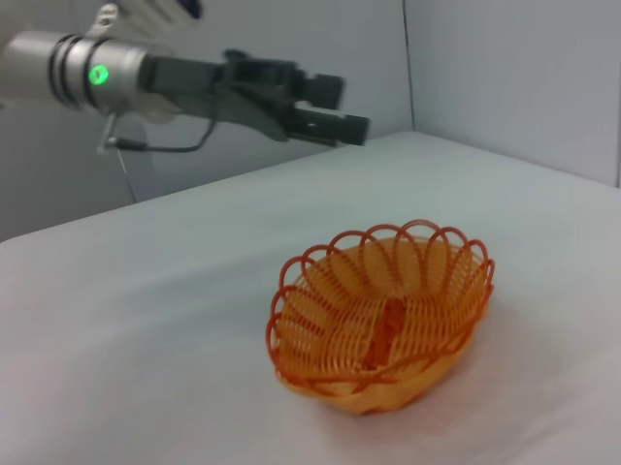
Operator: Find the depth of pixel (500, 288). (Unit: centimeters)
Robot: 44.6 centimeters
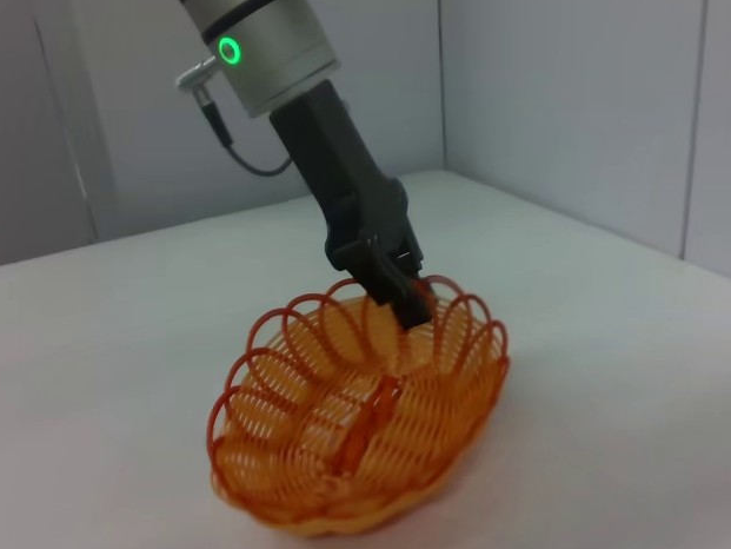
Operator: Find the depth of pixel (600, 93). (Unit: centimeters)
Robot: 61.9 centimeters
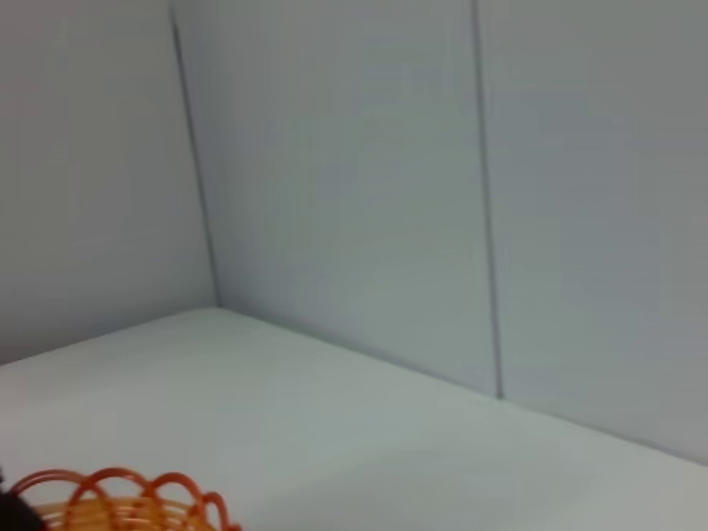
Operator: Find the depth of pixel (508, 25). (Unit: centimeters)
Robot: 51.8 centimeters
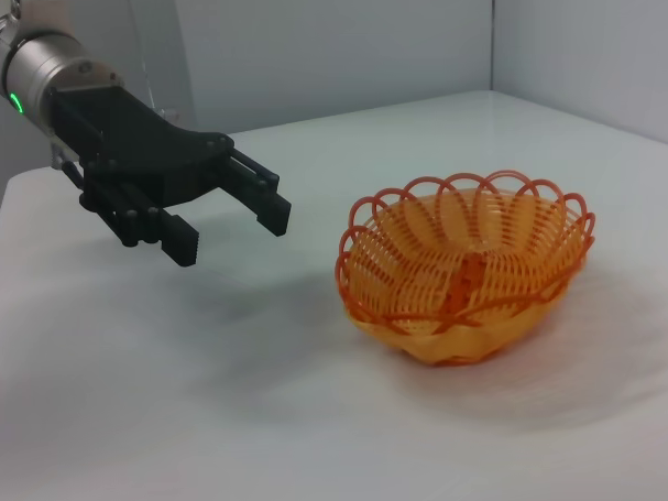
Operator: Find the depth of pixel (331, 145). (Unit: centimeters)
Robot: 75.0 centimeters
